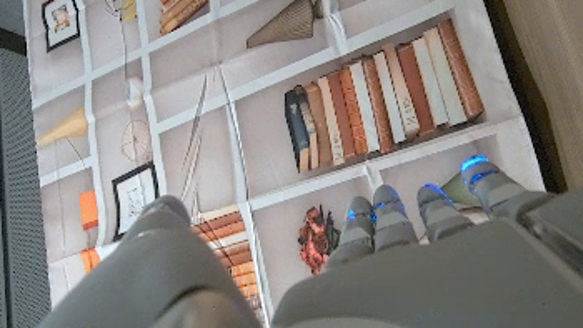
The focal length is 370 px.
[request] Give the depth of pixel 405,14 relative to the camera.
[reply] 19.7 inches.
[request] Give the depth of pixel 7,238 relative to the camera.
[reply] 49.3 inches.
[request] Give the depth of pixel 132,195 relative to the camera.
[reply] 25.6 inches.
[request] Give the depth of pixel 420,72 relative to the camera.
[reply] 19.1 inches.
[request] Give the depth of pixel 204,140 relative to the camera.
[reply] 23.9 inches.
[request] Give the depth of pixel 195,65 relative to the camera.
[reply] 24.9 inches.
